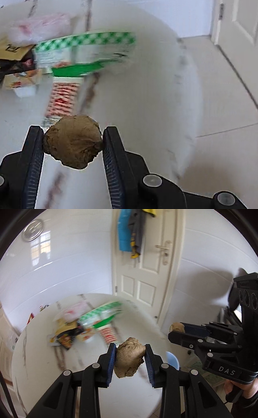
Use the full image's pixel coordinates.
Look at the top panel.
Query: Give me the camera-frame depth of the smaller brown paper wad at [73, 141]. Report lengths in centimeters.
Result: Approximately 11.2 centimeters.
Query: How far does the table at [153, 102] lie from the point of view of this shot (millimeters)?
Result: About 261 millimeters from the camera.
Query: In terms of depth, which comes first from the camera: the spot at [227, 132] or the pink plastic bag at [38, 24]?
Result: It looks like the pink plastic bag at [38, 24] is nearer.
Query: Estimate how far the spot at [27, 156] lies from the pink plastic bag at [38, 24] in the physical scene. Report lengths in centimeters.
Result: About 28.1 centimeters.
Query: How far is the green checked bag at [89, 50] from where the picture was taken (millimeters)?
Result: Estimated at 287 millimeters.
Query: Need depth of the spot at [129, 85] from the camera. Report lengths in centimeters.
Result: Roughly 28.1 centimeters from the viewpoint.
